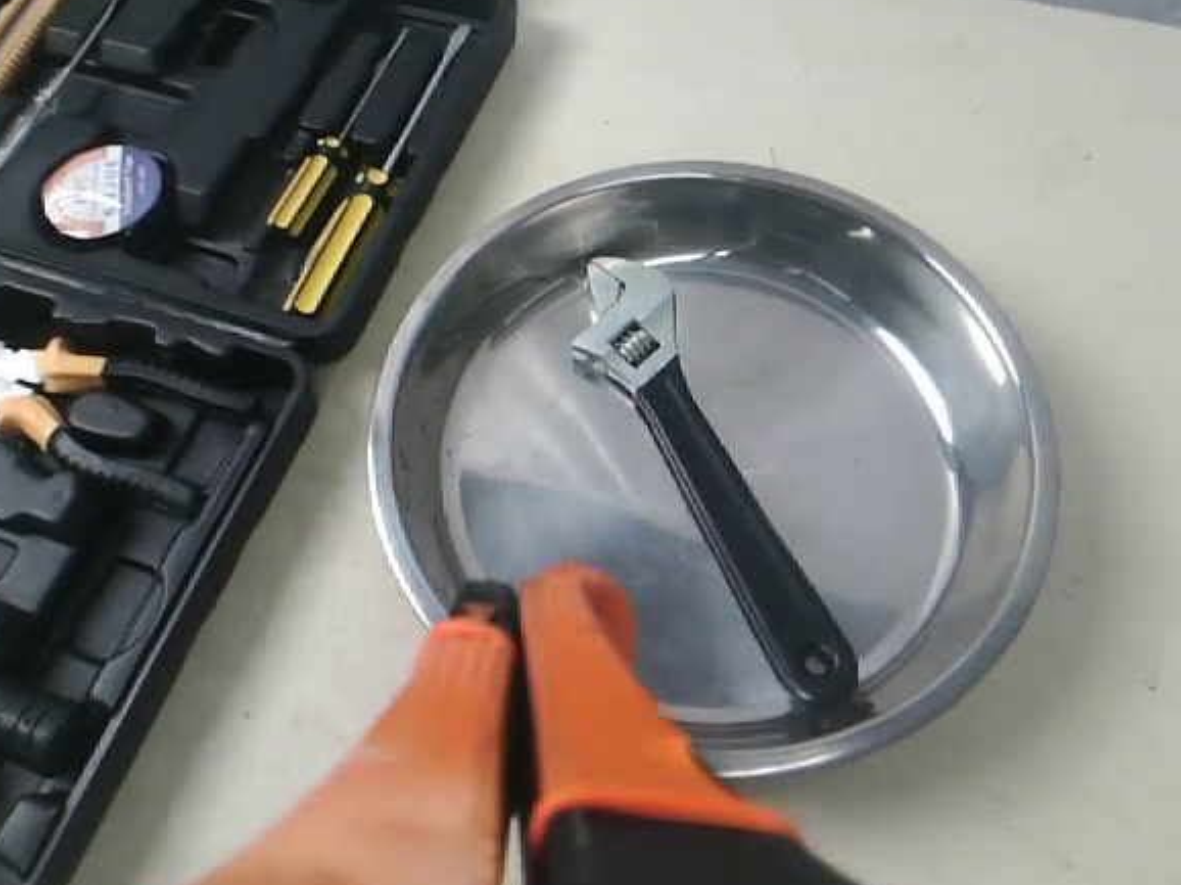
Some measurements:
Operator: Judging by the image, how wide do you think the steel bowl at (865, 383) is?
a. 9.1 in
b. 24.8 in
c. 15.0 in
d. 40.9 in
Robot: a
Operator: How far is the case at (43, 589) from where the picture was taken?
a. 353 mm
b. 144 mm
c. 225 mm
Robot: a
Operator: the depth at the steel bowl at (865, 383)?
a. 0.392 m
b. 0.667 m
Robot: a
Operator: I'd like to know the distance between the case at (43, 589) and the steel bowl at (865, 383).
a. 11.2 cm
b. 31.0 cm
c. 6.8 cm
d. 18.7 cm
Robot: b
